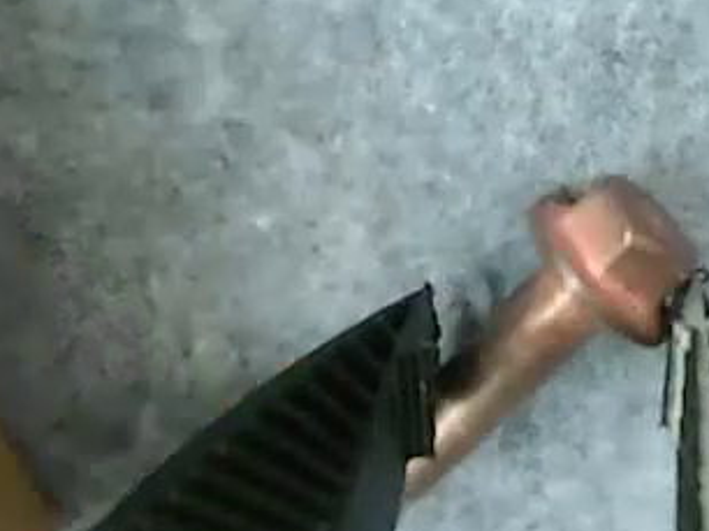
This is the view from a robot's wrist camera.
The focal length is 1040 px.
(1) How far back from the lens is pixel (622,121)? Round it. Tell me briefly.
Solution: Roughly 0.11 m.
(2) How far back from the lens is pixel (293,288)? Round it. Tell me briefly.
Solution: Roughly 0.13 m.
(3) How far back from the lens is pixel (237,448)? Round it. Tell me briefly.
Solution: Roughly 0.10 m.
